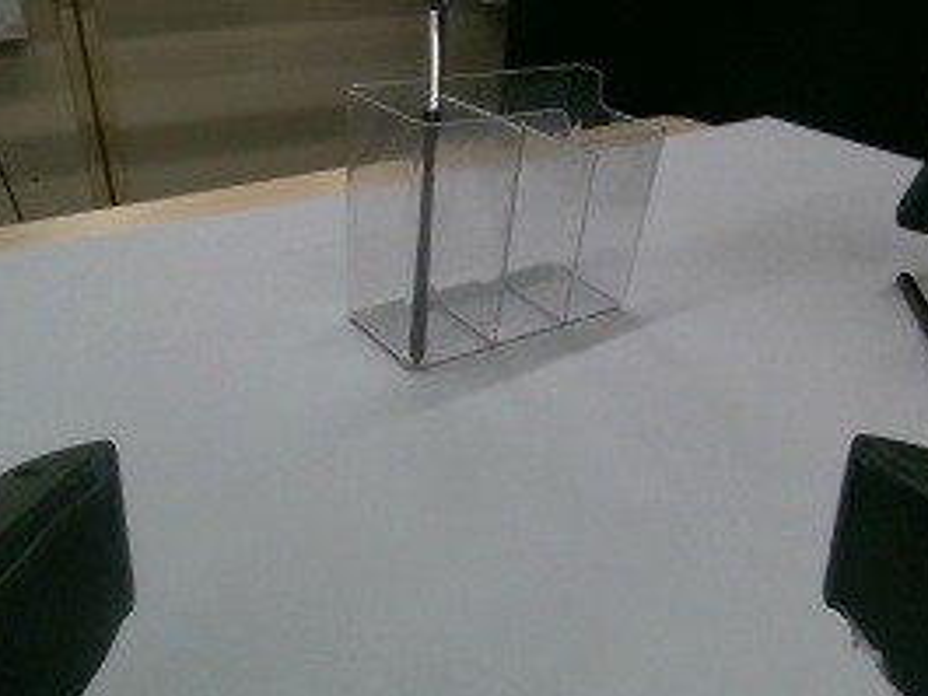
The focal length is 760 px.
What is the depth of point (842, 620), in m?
0.219
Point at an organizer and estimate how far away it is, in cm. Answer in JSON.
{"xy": [530, 208], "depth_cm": 29.9}
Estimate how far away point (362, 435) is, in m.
0.281
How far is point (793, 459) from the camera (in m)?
0.279
